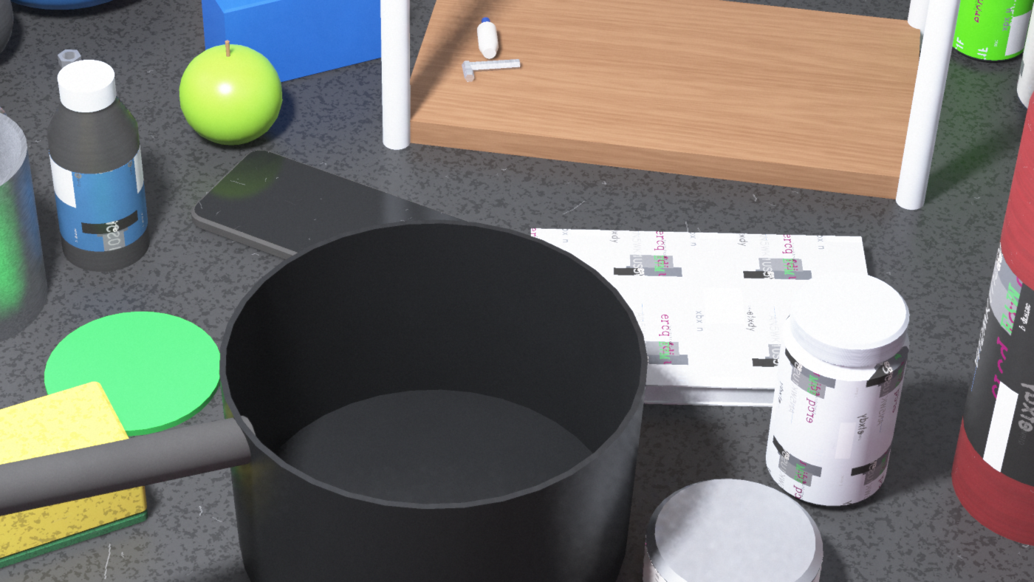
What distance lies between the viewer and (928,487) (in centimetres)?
116.8

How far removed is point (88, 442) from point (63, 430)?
0.015 m

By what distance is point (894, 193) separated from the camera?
134.7 cm

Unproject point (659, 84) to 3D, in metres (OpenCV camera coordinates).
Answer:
(0.088, -0.127, 1.403)

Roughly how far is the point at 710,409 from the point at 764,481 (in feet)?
0.192

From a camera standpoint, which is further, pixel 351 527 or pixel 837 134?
pixel 837 134

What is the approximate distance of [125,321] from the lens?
124.4 centimetres

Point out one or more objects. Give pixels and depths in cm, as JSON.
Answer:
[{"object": "hex key", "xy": [487, 66], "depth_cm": 140.6}, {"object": "jar", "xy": [837, 388], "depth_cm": 109.7}]

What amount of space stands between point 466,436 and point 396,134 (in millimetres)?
254

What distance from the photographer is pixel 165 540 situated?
1127 mm

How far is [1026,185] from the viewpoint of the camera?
40.56 inches

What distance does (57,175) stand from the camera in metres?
1.247

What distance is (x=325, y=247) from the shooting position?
1.125m

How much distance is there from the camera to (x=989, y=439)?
44.00 inches

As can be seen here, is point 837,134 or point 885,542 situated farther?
point 837,134

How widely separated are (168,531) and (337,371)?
0.398ft

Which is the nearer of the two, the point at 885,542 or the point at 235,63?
the point at 885,542

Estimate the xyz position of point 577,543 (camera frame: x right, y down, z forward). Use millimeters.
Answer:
(28, 116, 1046)
